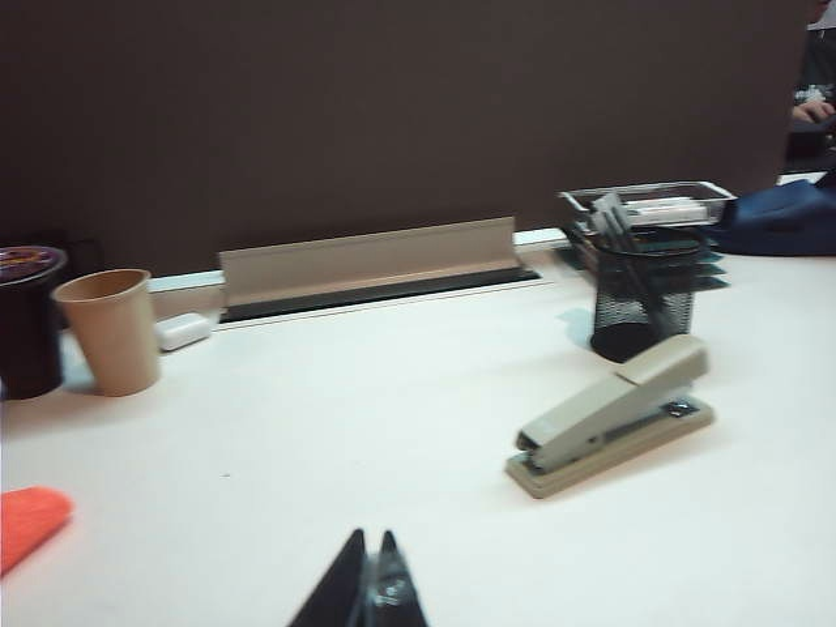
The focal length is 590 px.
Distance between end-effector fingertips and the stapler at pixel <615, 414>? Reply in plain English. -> Distance is 31.4cm.
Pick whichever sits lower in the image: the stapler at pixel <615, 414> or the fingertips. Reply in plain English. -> In the image, the fingertips appear lower than the stapler at pixel <615, 414>.
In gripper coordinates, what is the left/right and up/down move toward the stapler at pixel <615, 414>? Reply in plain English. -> Move the gripper 12.7cm to the right and 16.1cm down.
